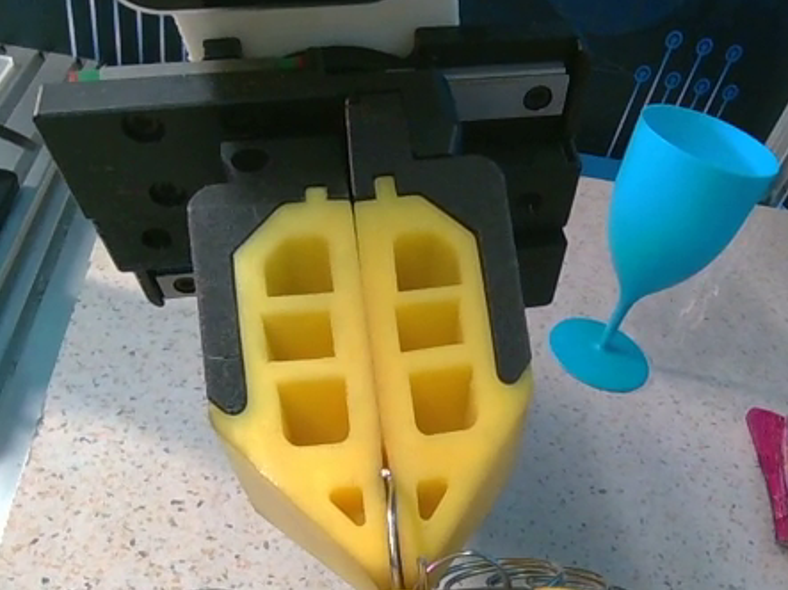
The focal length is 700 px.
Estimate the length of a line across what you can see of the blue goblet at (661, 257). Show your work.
Physical size ≈ 18.3 cm
Edge pixels: (606, 390), (719, 119)
Apparent size = √((719 - 606)² + (390 - 119)²) = 294 px
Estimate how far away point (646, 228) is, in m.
0.396
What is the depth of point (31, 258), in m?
0.425
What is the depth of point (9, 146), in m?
0.493
